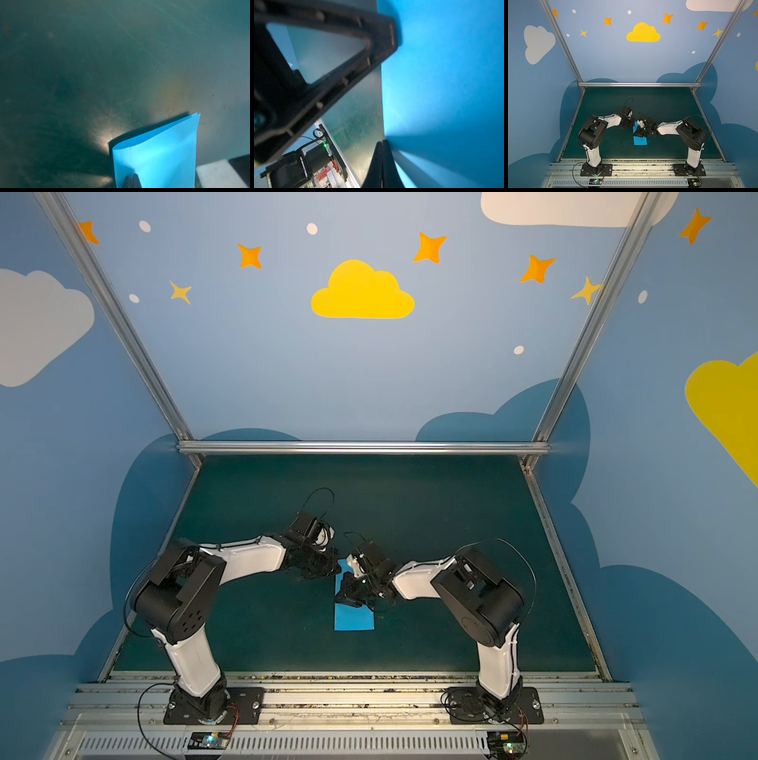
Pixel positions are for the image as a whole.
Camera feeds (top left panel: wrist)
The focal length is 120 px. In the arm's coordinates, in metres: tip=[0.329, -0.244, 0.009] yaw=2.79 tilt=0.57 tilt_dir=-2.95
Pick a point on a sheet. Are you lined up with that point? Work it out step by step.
Sheet: at (161, 160)
Where the gripper would land: (129, 173)
Offset right in the picture ≈ 0.031 m
Offset up in the picture ≈ 0.004 m
Picture right, in the arm's axes = (cos(yaw), sin(yaw)) = (cos(2.79), sin(2.79)) = (-0.939, 0.344)
Picture up, in the arm's axes = (-sin(yaw), cos(yaw)) = (-0.344, -0.939)
Move = offset right · picture right + offset up · picture up = 0.031 · (-0.939, 0.344) + 0.004 · (-0.344, -0.939) = (-0.030, 0.007) m
New position = tip + move = (0.329, -0.244) + (-0.030, 0.007) = (0.299, -0.237) m
Length of the move = √((-0.030)² + 0.007²) = 0.031 m
Lined up (within 0.02 m)? 0.031 ≥ 0.02, so no
